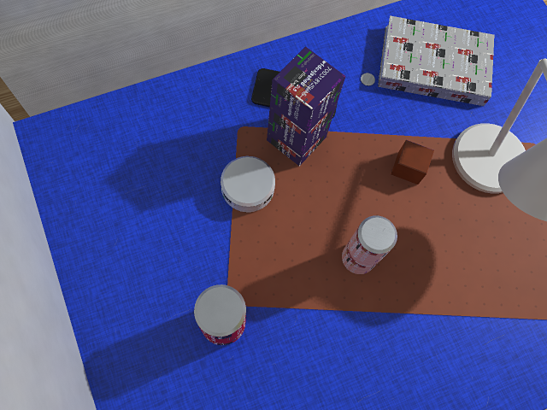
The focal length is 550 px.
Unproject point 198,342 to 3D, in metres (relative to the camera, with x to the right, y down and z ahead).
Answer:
(-0.109, 0.201, 0.802)

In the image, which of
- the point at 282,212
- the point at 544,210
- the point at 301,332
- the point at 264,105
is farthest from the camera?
the point at 264,105

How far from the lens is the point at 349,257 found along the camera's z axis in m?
0.806

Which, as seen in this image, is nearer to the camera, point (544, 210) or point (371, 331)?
point (544, 210)

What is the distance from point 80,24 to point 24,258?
0.500 meters

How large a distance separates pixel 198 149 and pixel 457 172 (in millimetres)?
429

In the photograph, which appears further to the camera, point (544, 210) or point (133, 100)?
point (133, 100)

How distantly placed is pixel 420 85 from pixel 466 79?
8.1 centimetres

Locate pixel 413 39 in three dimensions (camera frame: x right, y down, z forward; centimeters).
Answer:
(24.5, -29.0, 96.5)

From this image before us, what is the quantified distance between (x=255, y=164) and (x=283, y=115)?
99 millimetres

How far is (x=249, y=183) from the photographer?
2.793 ft

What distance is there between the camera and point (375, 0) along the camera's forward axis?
4.262ft

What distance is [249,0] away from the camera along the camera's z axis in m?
1.120

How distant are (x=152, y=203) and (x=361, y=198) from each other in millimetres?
334

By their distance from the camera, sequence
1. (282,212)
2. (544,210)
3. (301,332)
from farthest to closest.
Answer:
(282,212) → (301,332) → (544,210)

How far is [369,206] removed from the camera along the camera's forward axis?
2.909 ft

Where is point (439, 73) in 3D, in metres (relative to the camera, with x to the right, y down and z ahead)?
(0.285, -0.225, 0.944)

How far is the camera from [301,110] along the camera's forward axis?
752mm

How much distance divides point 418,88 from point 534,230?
0.302 metres

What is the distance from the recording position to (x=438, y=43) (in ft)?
3.167

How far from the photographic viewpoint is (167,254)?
84.4 centimetres

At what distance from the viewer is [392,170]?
0.899 m
